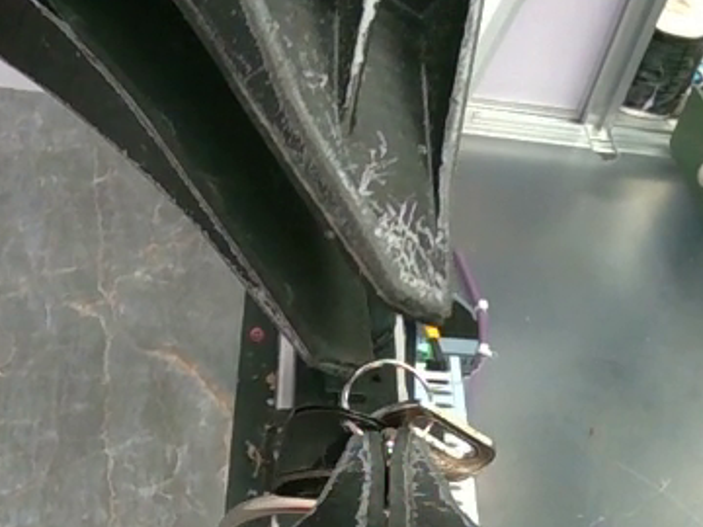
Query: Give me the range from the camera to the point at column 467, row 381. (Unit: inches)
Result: Relative to the camera, the point at column 467, row 381 sits at a depth of 23.3 in.
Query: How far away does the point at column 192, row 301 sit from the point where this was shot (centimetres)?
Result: The point at column 192, row 301 appears at a camera distance of 61.4 cm.
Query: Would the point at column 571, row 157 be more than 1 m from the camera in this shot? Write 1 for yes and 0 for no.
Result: 0
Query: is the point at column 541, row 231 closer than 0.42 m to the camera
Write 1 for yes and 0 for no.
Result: 0
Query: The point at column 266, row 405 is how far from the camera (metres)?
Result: The range from the camera to the point at column 266, row 405 is 0.562 m.
